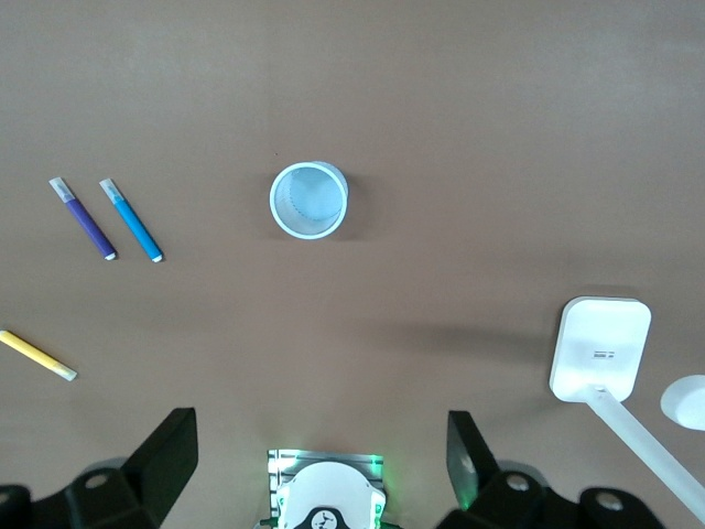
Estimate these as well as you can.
range to the purple marker at <84, 219>: 61.0 centimeters
range to the spot at pixel <467, 267>: 61.2 centimeters
range to the yellow marker at <40, 355>: 68.6 centimeters
range to the pale blue cup at <311, 198>: 58.2 centimeters
range to the spot at pixel <232, 382>: 69.1 centimeters
range to the spot at pixel <288, 337>: 66.1 centimeters
est. distance the spot at pixel <278, 94> to the pale blue cup at <311, 198>: 14.2 centimeters
